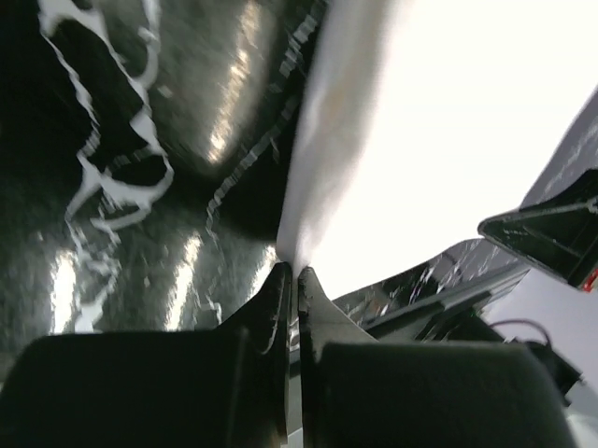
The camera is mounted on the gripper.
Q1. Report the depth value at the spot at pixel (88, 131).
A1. 9.4 centimetres

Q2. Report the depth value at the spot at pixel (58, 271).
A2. 11.3 centimetres

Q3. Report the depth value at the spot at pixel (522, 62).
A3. 18.5 centimetres

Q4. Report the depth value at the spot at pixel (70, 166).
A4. 9.6 centimetres

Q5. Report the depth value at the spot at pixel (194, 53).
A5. 9.8 centimetres

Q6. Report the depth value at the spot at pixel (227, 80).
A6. 10.8 centimetres

